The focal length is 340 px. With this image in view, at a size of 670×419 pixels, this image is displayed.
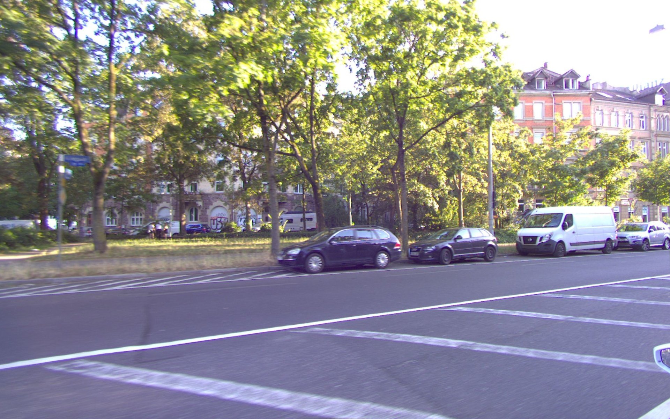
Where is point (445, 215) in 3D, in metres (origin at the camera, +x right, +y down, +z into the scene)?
(7.60, 0.21, 24.25)

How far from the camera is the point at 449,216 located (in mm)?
24074

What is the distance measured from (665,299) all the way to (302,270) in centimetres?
829

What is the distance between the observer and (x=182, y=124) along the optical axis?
18365 mm

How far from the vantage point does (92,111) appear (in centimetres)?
1467

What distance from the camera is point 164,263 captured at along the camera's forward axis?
1108 centimetres

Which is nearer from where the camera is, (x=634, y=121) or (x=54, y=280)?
(x=54, y=280)

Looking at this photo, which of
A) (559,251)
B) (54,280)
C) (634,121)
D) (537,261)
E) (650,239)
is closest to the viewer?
(54,280)

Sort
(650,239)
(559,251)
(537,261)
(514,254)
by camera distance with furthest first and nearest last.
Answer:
(650,239) → (559,251) → (514,254) → (537,261)

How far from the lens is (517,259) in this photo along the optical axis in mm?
13268

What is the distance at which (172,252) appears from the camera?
46.0ft

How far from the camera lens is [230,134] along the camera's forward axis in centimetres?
2261

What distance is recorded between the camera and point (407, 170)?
25508 millimetres

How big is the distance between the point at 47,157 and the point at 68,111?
647 inches

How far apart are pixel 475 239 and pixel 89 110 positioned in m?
17.0

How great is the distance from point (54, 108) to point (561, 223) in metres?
22.5

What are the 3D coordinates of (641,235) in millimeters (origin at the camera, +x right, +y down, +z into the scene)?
(17748, 1328, 20072)

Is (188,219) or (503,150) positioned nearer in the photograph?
(503,150)

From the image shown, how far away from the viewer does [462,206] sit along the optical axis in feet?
92.1

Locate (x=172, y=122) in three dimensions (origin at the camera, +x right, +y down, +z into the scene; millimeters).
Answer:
(-8683, -4518, 18027)

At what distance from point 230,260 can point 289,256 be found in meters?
2.47

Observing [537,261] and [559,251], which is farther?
[559,251]

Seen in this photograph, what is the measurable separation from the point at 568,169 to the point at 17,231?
30589 mm
